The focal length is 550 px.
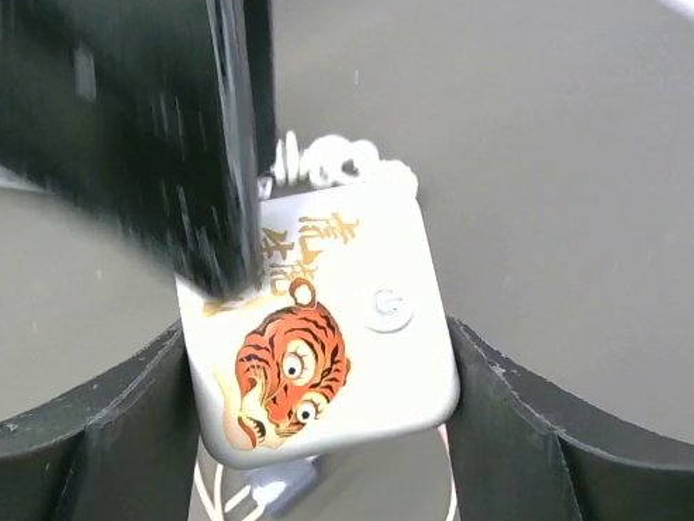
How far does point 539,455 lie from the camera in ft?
0.254

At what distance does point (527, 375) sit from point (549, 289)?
11.37 inches

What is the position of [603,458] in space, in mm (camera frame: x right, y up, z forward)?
(29, -23, 63)

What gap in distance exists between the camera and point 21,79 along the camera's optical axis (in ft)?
0.267

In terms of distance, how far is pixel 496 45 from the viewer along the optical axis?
481mm

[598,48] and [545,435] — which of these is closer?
[545,435]

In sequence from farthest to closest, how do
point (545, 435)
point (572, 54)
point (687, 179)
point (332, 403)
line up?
point (572, 54)
point (687, 179)
point (332, 403)
point (545, 435)

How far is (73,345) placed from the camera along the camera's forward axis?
35.0cm

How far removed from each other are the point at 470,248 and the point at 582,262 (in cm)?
7.8

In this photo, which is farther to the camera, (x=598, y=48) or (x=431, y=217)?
(x=598, y=48)

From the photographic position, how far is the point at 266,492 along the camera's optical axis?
287 millimetres

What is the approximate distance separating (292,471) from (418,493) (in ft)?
0.250

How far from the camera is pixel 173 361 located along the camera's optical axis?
0.358 ft

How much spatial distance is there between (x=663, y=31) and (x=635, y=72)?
0.209 feet

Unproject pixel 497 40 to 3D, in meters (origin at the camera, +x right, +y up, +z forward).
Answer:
(0.133, 0.195, 0.484)

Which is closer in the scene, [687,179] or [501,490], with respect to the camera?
[501,490]

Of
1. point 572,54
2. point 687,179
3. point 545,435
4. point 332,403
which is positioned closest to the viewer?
point 545,435

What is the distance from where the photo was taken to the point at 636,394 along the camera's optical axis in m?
0.342

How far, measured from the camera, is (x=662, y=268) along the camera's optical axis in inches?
15.09

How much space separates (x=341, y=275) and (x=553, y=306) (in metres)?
0.288

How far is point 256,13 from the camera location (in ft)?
0.463

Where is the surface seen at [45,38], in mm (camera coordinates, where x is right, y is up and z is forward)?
(-43, 32, 78)
